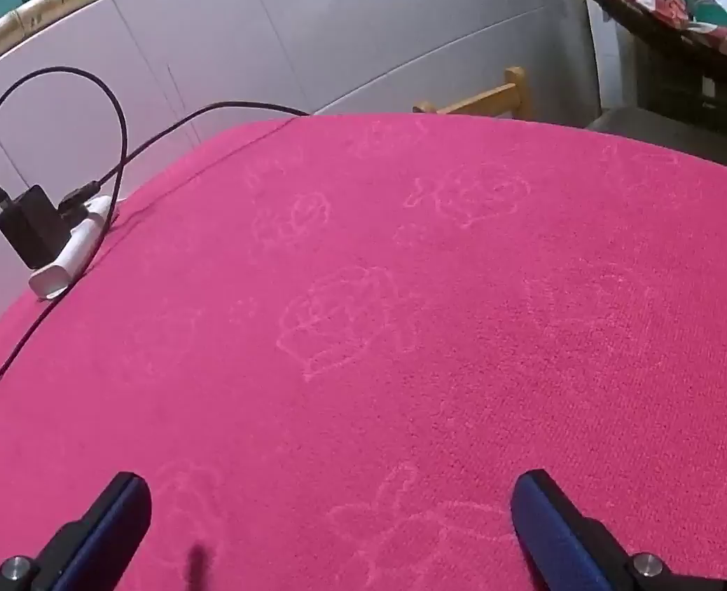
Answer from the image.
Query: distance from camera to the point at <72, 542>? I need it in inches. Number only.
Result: 2.5
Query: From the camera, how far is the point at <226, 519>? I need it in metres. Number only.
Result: 0.133
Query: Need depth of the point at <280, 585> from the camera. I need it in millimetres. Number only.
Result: 111
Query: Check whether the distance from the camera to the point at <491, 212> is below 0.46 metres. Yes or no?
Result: Yes.
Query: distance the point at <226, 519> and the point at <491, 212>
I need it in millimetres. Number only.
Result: 187
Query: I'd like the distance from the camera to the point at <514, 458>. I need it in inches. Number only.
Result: 4.8
